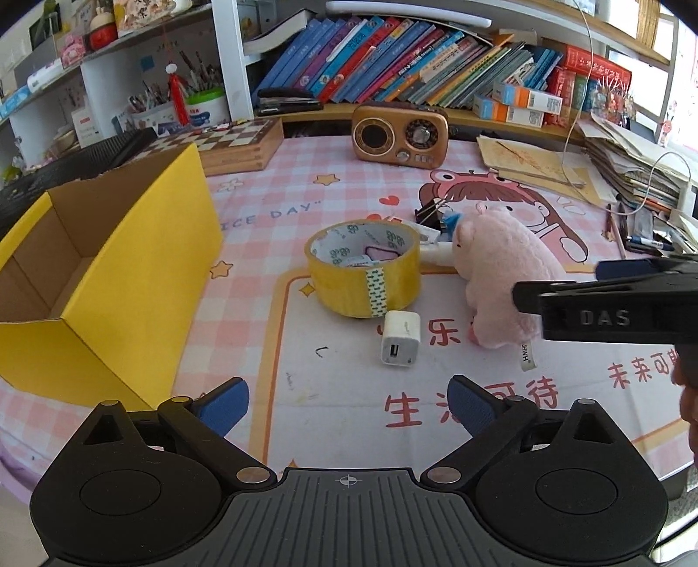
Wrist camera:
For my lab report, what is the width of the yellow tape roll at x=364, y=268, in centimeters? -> The width of the yellow tape roll at x=364, y=268 is 8.2 cm.
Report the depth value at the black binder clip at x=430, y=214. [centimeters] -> The black binder clip at x=430, y=214 appears at a camera distance of 32.8 cm.
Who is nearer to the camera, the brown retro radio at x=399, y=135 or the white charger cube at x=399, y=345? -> Between the brown retro radio at x=399, y=135 and the white charger cube at x=399, y=345, the lens is nearest to the white charger cube.
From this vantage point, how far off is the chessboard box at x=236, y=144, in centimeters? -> The distance between the lens and the chessboard box at x=236, y=144 is 42.3 cm.
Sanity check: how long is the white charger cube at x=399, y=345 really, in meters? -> The longest measurement of the white charger cube at x=399, y=345 is around 0.039 m.
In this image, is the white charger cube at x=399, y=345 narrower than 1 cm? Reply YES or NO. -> NO
